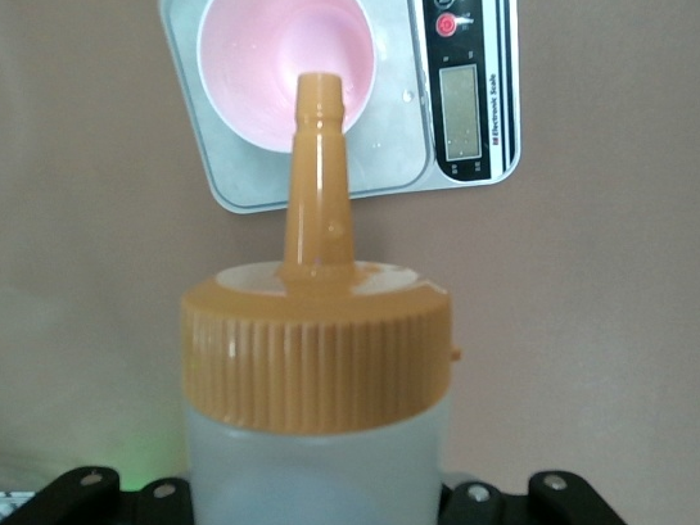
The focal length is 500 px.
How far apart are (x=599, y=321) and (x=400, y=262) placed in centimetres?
15.1

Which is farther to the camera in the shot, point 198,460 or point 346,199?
point 346,199

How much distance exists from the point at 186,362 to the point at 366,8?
0.802 ft

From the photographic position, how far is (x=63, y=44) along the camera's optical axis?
34.3 cm

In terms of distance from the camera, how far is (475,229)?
0.343m

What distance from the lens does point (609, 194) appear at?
31.9 centimetres

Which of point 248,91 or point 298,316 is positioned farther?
point 248,91

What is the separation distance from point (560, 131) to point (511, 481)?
29.8 centimetres

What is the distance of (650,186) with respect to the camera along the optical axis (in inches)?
12.28

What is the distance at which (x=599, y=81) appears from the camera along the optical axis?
0.294 metres

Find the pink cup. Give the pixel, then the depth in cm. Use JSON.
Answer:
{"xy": [263, 63], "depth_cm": 26.5}

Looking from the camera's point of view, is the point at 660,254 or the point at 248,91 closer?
the point at 248,91

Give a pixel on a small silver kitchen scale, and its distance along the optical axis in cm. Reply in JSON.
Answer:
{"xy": [475, 95], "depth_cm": 29.1}

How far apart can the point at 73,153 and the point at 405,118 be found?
25.1 cm

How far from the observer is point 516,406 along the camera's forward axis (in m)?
0.393

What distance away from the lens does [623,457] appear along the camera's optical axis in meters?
0.396

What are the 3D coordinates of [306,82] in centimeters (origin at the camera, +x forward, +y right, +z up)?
(27.4, -2.4, 9.9)

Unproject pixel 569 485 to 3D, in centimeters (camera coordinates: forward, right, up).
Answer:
(10.7, 4.9, -4.9)

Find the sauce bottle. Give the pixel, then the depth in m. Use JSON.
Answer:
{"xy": [315, 467], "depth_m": 0.075}

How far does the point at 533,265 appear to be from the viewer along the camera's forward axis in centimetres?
34.6
